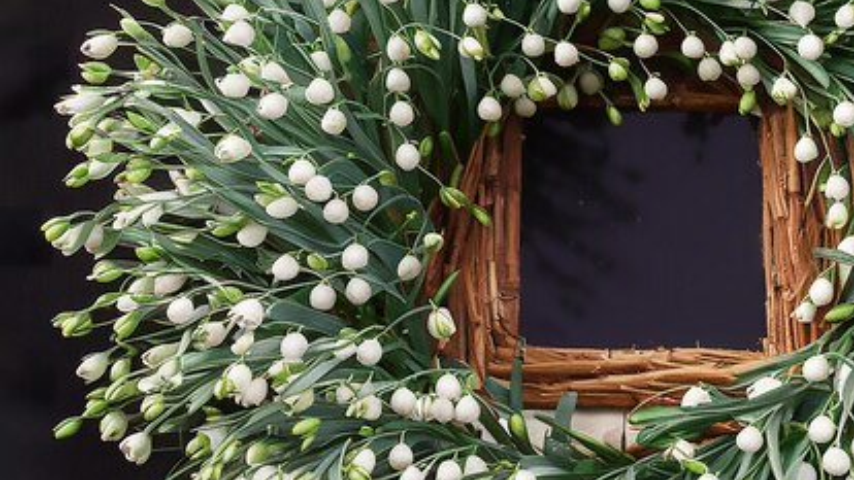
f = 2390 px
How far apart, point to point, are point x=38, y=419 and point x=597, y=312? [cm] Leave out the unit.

32.4

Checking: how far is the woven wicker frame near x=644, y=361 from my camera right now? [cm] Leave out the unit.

119.0

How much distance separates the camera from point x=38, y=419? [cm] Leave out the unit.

129.5

